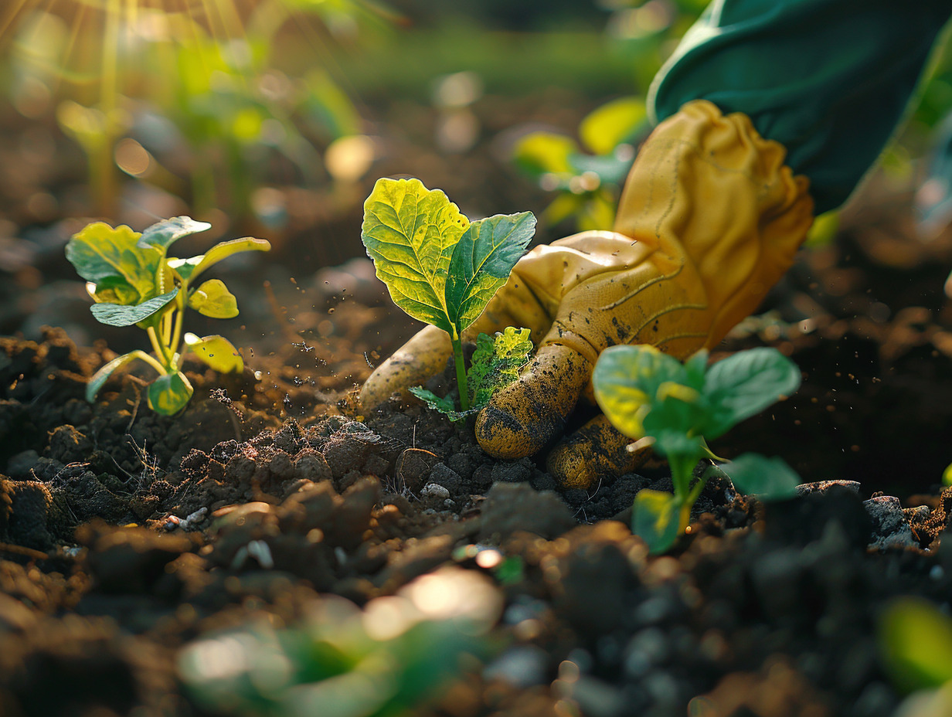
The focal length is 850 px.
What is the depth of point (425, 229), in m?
0.351
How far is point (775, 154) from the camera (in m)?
0.440
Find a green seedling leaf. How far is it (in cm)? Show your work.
Pixel: (413, 246)
Opposite edges: (399, 179), (433, 324)
Size in the image = sqrt((433 - 399)^2 + (324 - 179)^2) = 149 px
True size: about 6.2 cm
Distance from the camera = focal length * true size / size in the image = 850 * 6.2 / 149 = 35.4 cm
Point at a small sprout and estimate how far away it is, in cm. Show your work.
Pixel: (441, 261)
Opposite edges: (401, 179), (471, 408)
Size in the image = sqrt((471 - 401)^2 + (408 - 179)^2) = 239 px
True size: about 10.0 cm
Distance from the camera = focal length * true size / size in the image = 850 * 10.0 / 239 = 35.6 cm
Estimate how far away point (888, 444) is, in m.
0.457
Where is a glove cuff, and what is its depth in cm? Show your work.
Pixel: (716, 212)
Opposite edges: (691, 102), (739, 319)
Size in the image = sqrt((739 - 691)^2 + (319 - 102)^2) = 222 px
True size: about 11.3 cm
Distance from the camera = focal length * true size / size in the image = 850 * 11.3 / 222 = 43.3 cm
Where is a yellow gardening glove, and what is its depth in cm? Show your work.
Pixel: (631, 287)
Opposite edges: (479, 424), (783, 150)
Size in the image = sqrt((783 - 479)^2 + (424 - 150)^2) = 409 px
True size: about 19.8 cm
Distance from the camera = focal length * true size / size in the image = 850 * 19.8 / 409 = 41.1 cm
